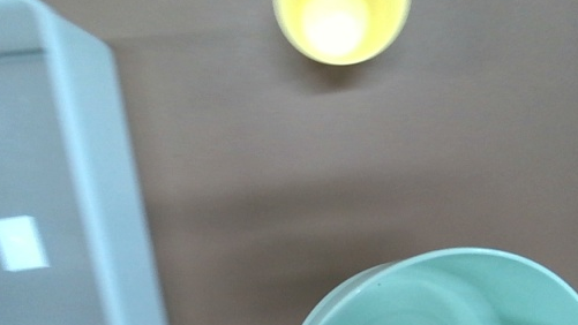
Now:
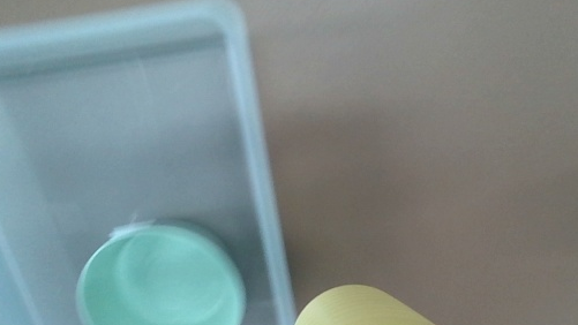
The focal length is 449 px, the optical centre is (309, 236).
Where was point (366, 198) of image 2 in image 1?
[242, 204]
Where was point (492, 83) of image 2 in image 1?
[364, 96]
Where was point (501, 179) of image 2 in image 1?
[380, 193]
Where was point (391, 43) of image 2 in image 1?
[261, 51]
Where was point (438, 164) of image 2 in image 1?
[315, 173]
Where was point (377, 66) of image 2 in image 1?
[249, 73]
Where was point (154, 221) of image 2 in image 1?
[35, 212]
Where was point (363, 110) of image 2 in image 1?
[237, 115]
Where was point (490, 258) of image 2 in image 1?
hidden
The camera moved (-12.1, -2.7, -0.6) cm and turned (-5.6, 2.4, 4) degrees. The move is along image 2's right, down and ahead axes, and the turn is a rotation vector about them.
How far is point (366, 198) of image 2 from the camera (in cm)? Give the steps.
Match in image 1: (242, 204)
Lens distortion: small
Corrected for the turn = (242, 204) rotated by (5.6, -2.4, -4) degrees = (218, 165)
Disparity in x = 218 - 366 = -148 px
Pixels from centre = 218 - 309 = -91 px
Depth = (focal length * move right - pixels from centre * move ahead) / disparity = (449 * (-12.1) - (-91) * (-0.6)) / (-148) = (-5432.9 - 54.6) / (-148) = -5487.5 / (-148) = 37.1 cm
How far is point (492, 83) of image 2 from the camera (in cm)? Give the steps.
Match in image 1: (364, 96)
Lens distortion: small
Corrected for the turn = (364, 96) rotated by (5.6, -2.4, -4) degrees = (335, 44)
Disparity in x = 335 - 492 = -157 px
Pixels from centre = 335 - 309 = 26 px
Depth = (focal length * move right - pixels from centre * move ahead) / disparity = (449 * (-12.1) - 26 * (-0.6)) / (-157) = (-5432.9 - (-15.6)) / (-157) = -5417.3 / (-157) = 34.5 cm
